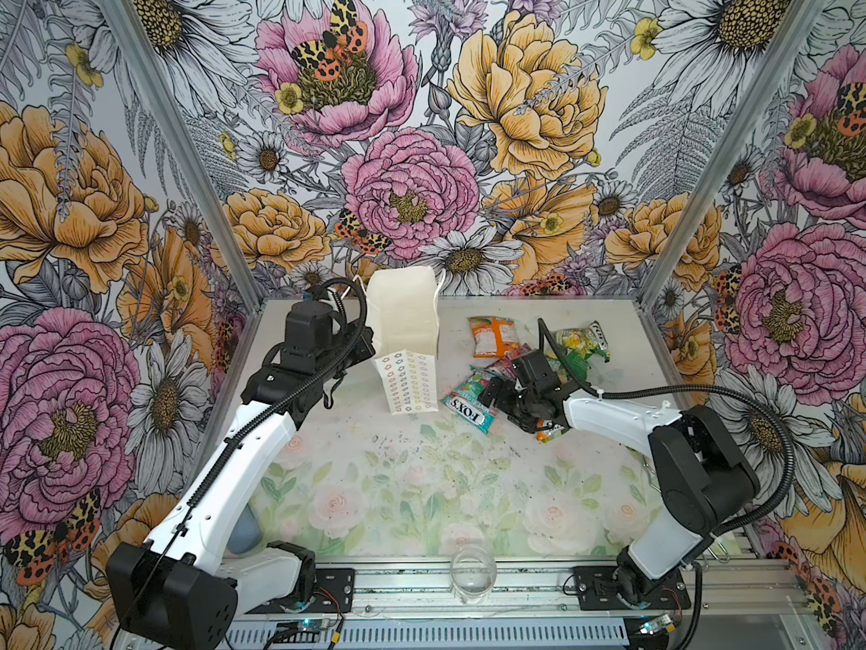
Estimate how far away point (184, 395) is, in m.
0.931
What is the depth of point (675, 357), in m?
1.153
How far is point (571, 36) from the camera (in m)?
0.774
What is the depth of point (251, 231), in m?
1.094
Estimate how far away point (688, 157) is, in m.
0.950
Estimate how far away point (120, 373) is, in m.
0.743
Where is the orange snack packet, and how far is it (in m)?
(493, 336), 1.111 m
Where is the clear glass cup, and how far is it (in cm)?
(473, 565), 78.6 cm
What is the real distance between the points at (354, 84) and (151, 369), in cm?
70.2
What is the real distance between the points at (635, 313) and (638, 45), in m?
0.687
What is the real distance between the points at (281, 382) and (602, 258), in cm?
98.0
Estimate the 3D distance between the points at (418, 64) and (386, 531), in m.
0.926
